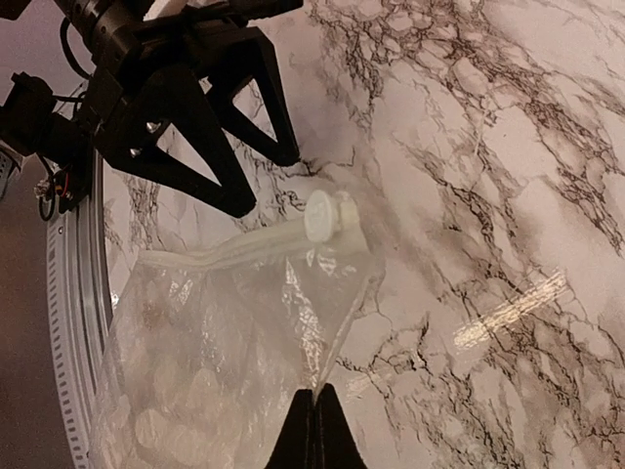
Relative to the camera, point (x=540, y=452) sits at a depth of 0.129 m.
The camera sees point (x=372, y=179) at a depth of 0.222 m.
The distance between the lens and point (x=125, y=278) is 0.285 m.
For point (x=51, y=246) versus point (x=203, y=427), the deeper object is point (x=51, y=246).
Between point (x=506, y=201) and point (x=255, y=334), the one that comes first in depth is point (x=506, y=201).
